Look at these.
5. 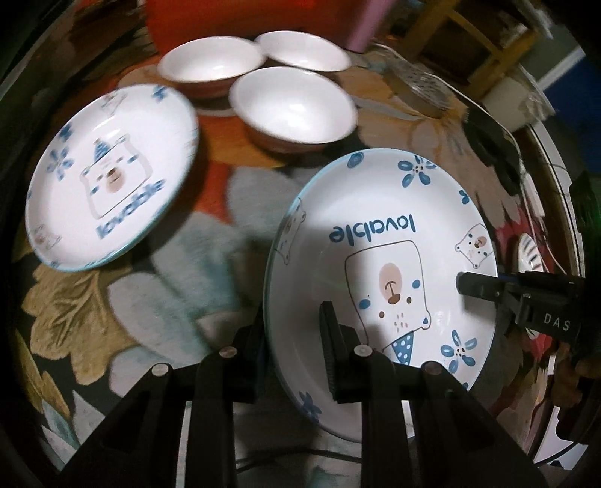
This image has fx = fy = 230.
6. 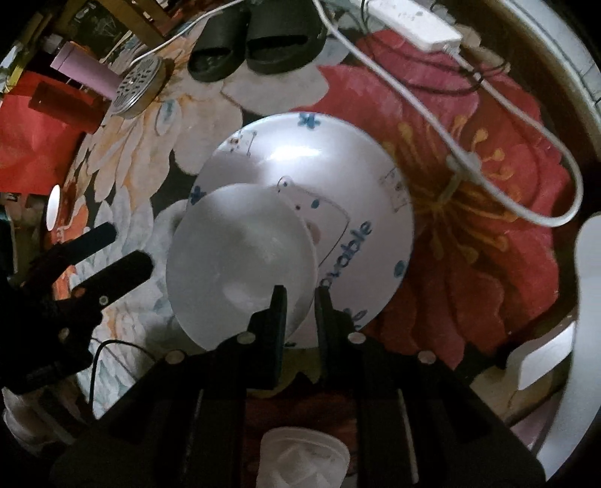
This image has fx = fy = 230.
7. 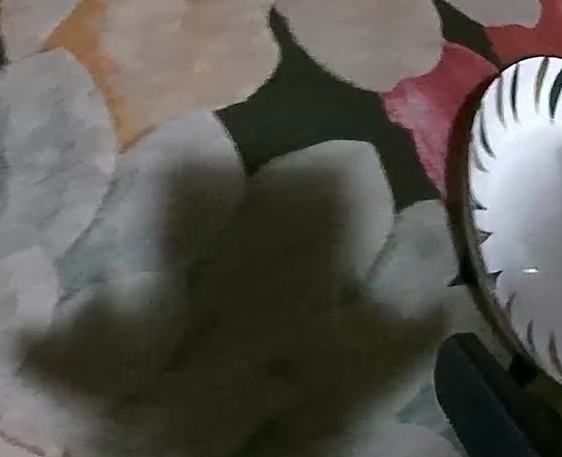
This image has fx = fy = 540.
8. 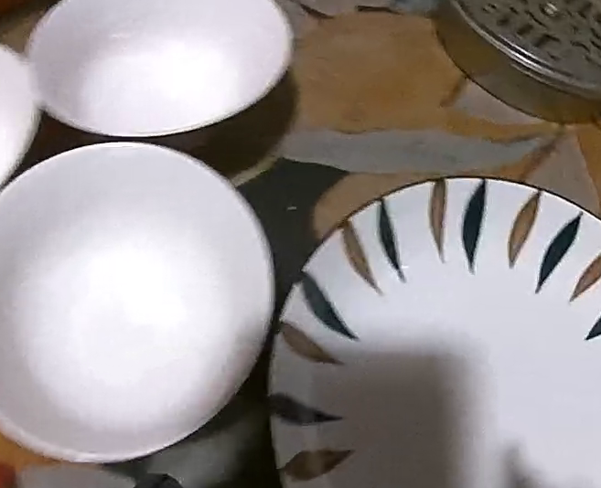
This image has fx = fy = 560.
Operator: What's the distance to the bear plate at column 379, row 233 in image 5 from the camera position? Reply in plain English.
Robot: Roughly 5.8 in from the viewpoint.
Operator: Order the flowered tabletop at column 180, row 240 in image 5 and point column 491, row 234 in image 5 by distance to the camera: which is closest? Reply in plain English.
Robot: That's the flowered tabletop at column 180, row 240 in image 5.
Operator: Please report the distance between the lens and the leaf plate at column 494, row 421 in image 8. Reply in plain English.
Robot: I'd estimate 8.4 in.
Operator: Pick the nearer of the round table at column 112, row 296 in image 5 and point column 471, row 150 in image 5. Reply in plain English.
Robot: It looks like the round table at column 112, row 296 in image 5 is nearer.
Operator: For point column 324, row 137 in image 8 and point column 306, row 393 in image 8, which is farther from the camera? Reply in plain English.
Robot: Looks like point column 324, row 137 in image 8.
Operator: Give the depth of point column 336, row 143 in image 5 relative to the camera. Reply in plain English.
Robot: The camera is 8.9 in from point column 336, row 143 in image 5.
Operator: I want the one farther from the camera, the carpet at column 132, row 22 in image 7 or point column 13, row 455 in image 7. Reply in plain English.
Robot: I'd go with the carpet at column 132, row 22 in image 7.
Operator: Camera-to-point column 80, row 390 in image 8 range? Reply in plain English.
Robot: Roughly 7.2 in from the viewpoint.
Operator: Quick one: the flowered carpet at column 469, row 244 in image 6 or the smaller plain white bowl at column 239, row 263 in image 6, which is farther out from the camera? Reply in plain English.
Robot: That would be the flowered carpet.
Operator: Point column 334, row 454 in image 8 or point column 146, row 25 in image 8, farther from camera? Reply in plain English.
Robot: Point column 146, row 25 in image 8 is more distant.
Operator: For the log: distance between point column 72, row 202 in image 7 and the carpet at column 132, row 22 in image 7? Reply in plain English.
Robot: Somewhere around 3.9 in.
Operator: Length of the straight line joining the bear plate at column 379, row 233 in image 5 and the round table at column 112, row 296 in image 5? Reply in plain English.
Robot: Around 8.1 in.
